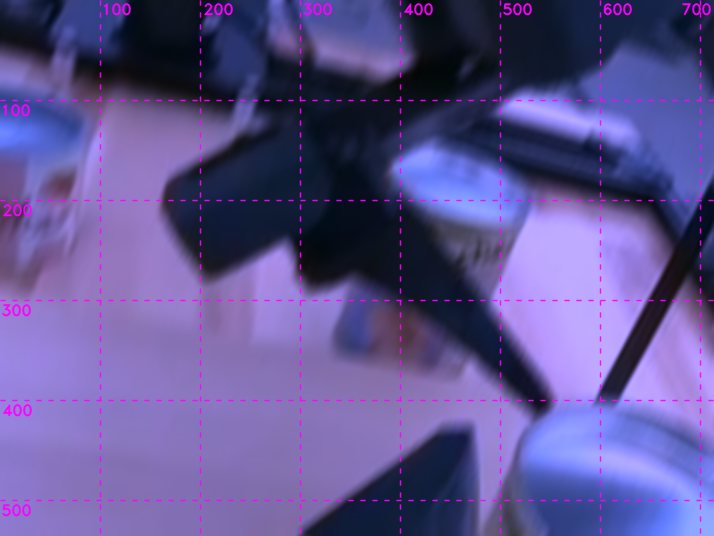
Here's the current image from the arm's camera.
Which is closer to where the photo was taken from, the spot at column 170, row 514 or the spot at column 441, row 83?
The spot at column 441, row 83.

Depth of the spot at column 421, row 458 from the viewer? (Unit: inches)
3.8 in.

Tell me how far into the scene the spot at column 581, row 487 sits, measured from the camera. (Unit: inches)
8.1 in.

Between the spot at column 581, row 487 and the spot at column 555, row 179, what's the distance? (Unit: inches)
19.8 in.

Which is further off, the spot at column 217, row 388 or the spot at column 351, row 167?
The spot at column 217, row 388.

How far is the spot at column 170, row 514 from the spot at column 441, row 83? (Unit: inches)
6.5 in.

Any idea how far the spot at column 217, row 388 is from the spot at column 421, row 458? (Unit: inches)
10.4 in.

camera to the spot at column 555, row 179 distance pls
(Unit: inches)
27.0 in.

